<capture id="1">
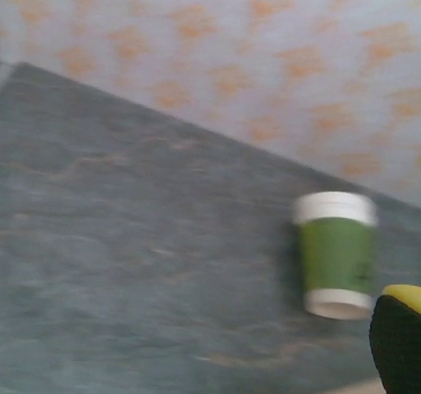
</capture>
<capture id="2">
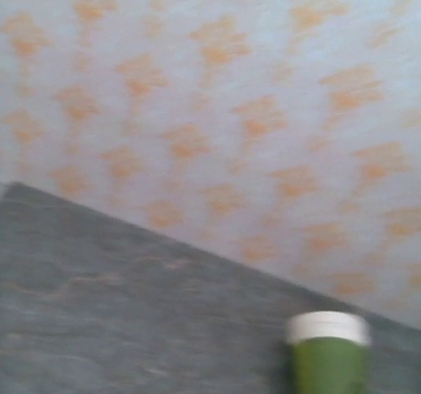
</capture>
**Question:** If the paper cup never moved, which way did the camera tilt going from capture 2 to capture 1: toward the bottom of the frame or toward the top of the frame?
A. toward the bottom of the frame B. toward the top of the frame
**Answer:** A

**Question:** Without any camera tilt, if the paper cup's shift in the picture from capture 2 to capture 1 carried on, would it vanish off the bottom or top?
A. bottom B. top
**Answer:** B

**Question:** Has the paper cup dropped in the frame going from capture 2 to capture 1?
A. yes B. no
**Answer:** B

